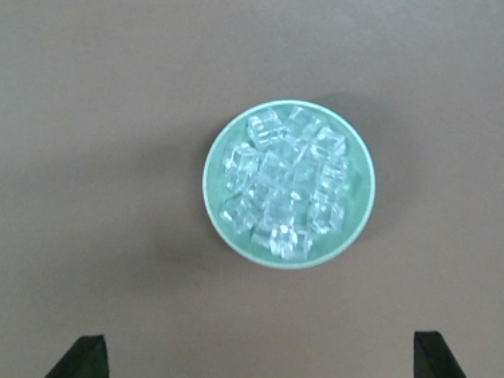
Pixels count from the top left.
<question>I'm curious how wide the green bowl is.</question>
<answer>around 13.2 cm</answer>
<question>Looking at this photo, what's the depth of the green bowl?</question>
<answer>around 41.1 cm</answer>
